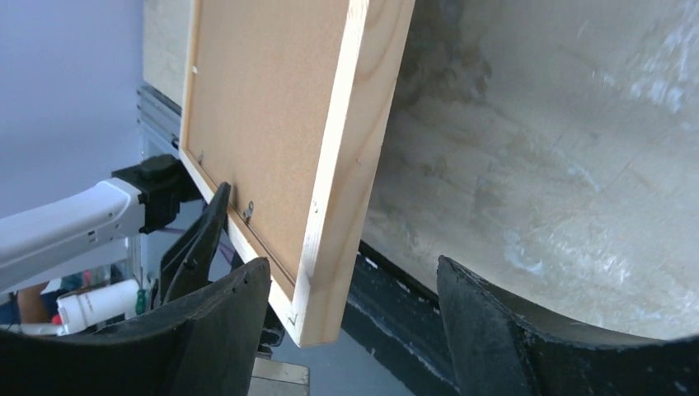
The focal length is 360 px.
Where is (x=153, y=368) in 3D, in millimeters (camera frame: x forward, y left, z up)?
(63, 36, -30)

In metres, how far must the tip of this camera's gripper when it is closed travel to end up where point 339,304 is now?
0.032

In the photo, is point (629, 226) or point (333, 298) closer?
point (333, 298)

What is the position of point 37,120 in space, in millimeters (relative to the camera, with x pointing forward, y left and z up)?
(598, 539, 139)

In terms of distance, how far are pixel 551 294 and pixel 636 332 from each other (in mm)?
58

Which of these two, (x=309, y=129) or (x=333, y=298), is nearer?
(x=333, y=298)

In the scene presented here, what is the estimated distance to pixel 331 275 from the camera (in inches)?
6.46

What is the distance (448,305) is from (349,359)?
36.8cm

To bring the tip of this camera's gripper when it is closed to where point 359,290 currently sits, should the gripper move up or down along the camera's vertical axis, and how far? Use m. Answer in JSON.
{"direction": "down", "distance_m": 0.078}

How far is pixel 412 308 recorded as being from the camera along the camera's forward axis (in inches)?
15.02

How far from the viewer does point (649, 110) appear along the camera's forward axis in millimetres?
226

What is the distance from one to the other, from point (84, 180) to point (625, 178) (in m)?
0.857

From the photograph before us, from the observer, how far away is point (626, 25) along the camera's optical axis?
0.737 feet

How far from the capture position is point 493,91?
0.283m

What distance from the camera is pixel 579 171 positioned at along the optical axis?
0.257 meters

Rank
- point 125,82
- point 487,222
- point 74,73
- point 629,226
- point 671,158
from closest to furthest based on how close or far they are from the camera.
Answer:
point 671,158 < point 629,226 < point 487,222 < point 74,73 < point 125,82

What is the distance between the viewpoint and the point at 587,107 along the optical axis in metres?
0.246

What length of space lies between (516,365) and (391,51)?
122mm

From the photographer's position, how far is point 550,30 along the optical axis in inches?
9.86

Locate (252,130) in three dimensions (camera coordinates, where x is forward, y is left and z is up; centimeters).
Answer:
(26.3, 7.6, 5.3)

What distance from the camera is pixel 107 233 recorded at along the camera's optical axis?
40.9 cm

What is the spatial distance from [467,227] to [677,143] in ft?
0.503

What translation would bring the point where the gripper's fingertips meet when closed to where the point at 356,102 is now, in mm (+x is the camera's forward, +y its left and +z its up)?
(-2, -2, 67)

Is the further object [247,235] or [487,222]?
[487,222]

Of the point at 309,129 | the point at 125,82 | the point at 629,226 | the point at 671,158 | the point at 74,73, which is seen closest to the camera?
the point at 309,129

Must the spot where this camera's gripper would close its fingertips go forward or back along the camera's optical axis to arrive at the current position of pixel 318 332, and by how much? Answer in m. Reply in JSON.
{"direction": "forward", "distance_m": 0.021}

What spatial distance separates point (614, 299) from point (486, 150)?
14.4cm
